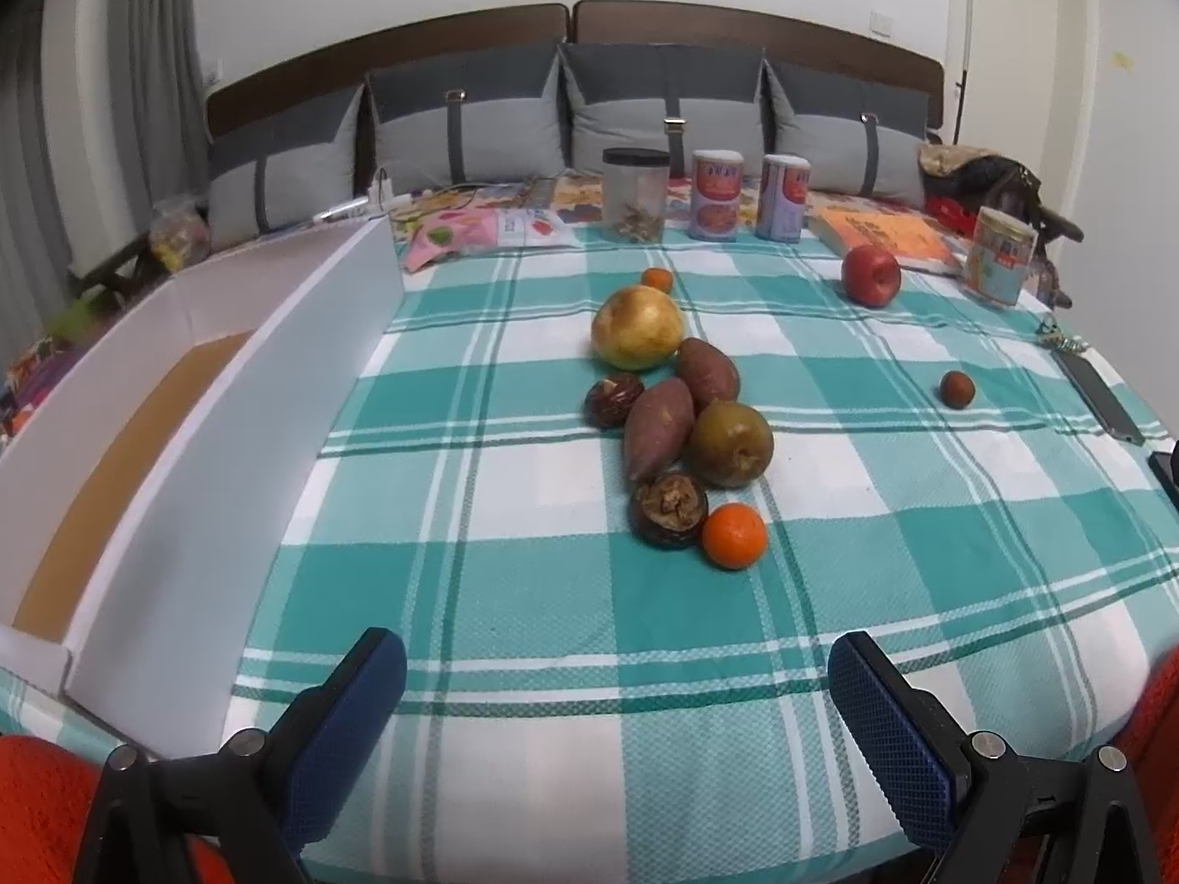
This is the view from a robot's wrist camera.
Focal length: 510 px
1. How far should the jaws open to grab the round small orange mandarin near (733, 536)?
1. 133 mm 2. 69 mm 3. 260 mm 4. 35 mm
4
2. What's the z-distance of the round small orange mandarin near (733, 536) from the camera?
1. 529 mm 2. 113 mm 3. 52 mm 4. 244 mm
4
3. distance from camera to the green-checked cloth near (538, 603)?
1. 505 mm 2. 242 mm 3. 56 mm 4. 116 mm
2
